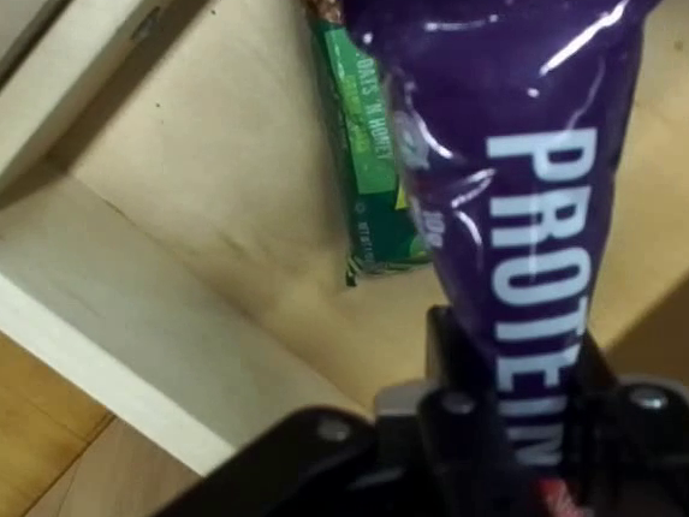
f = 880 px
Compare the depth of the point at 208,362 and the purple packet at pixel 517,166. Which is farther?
The point at 208,362 is deeper.
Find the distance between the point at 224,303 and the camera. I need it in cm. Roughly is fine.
31 cm from the camera.
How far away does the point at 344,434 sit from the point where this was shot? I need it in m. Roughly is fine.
About 0.12 m.
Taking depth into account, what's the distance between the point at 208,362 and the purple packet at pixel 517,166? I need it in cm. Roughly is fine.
~17 cm
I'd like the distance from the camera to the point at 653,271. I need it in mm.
Looks like 323 mm.
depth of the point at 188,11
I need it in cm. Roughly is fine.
29 cm or so.
